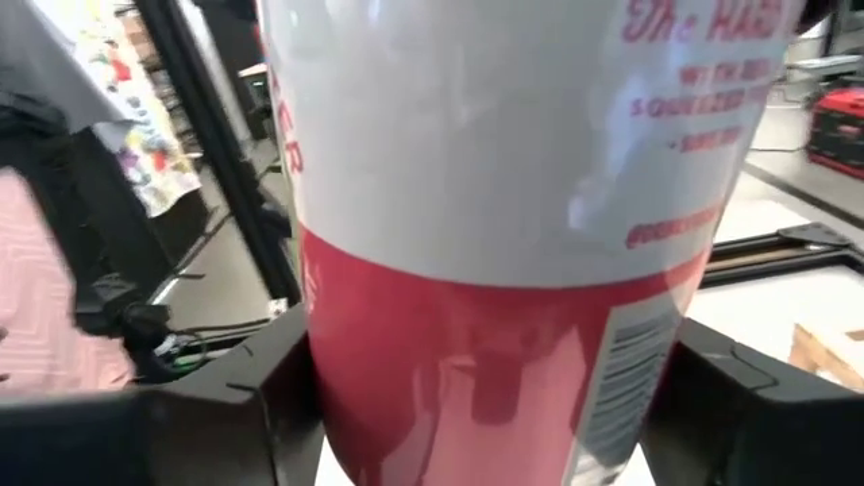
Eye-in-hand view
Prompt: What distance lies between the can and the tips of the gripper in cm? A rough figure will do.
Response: ~7 centimetres

